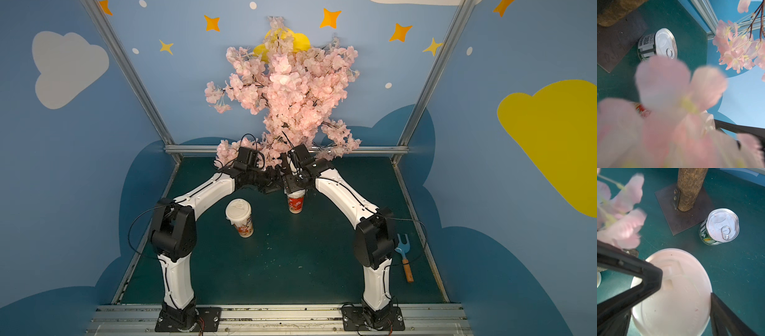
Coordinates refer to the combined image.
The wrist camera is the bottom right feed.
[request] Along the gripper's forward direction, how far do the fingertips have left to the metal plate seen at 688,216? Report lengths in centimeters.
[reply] 23.4cm
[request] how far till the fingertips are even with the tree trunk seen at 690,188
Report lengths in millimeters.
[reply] 161mm
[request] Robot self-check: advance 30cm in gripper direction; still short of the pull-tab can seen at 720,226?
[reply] no
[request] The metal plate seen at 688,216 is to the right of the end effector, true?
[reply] yes
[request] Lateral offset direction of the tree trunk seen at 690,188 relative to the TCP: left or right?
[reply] right
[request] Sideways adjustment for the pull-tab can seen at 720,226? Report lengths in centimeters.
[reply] right by 11.9cm
